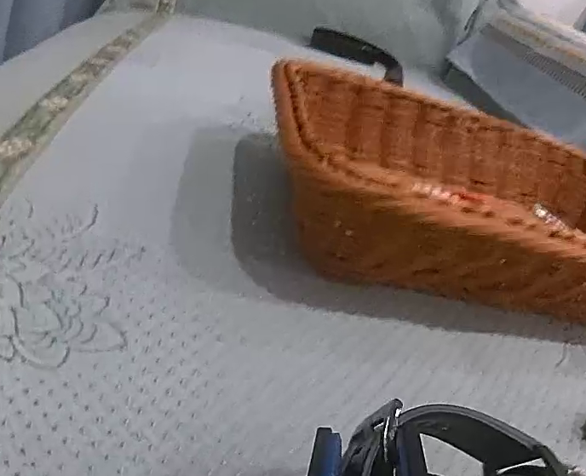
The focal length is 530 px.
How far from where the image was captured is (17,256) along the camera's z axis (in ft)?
0.678

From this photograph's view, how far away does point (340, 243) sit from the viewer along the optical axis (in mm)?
226

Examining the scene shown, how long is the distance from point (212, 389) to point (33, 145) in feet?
0.720

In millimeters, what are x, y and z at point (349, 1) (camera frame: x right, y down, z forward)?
(105, -515, 1048)

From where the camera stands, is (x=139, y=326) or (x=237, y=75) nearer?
(x=139, y=326)

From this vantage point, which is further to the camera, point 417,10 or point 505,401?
point 417,10

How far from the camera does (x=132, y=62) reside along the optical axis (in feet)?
1.724

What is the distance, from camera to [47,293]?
0.631 feet

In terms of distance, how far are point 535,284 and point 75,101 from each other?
0.348 m

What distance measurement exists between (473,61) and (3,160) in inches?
38.70

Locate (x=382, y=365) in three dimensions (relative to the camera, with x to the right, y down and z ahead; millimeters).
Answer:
(35, 51, 202)

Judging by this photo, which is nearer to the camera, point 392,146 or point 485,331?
point 485,331

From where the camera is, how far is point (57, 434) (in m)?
0.140

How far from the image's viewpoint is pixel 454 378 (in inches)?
8.08

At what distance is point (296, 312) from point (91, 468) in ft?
0.360

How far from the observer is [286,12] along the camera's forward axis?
1039mm

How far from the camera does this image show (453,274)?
0.782 feet

